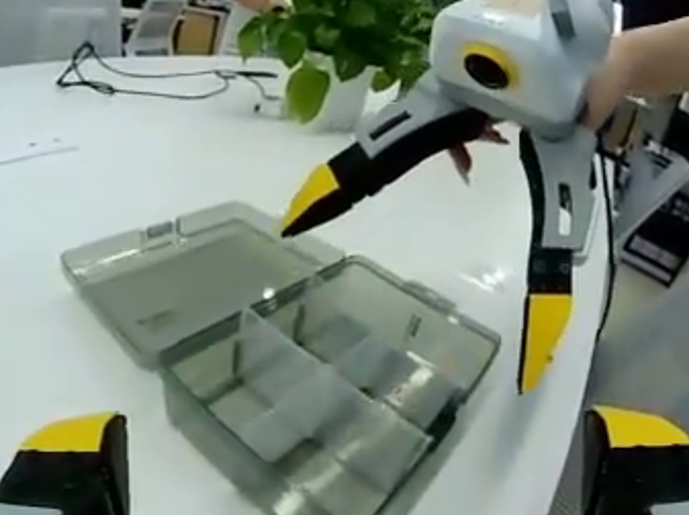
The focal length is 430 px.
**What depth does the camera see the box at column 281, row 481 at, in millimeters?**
Approximately 146 mm.

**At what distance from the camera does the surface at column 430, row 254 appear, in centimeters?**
Approximately 41.9 cm.

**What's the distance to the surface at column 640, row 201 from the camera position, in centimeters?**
Approximately 119.5 cm.

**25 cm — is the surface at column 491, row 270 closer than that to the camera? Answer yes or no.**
No.

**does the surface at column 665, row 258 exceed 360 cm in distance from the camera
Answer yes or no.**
No.

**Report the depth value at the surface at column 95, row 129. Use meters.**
Approximately 0.492 m.

